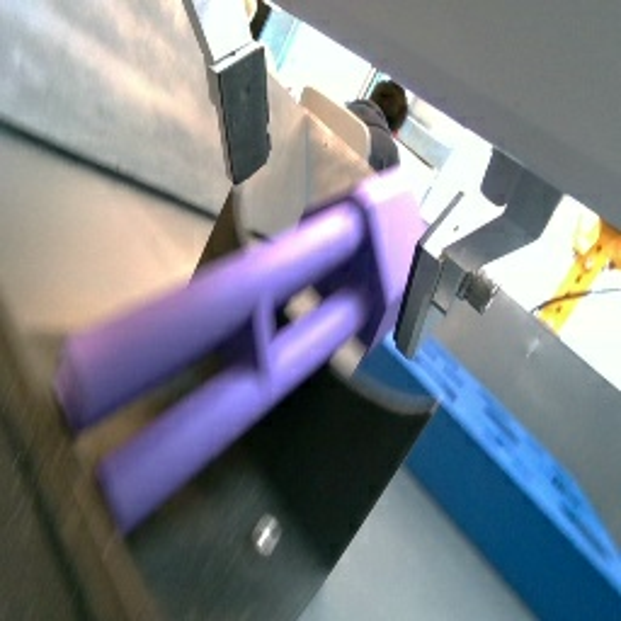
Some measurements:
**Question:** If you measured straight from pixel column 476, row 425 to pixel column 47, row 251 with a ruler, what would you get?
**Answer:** 30.1 cm

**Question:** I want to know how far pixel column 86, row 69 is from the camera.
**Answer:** 30.3 cm

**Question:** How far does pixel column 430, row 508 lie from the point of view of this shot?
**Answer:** 27.5 cm

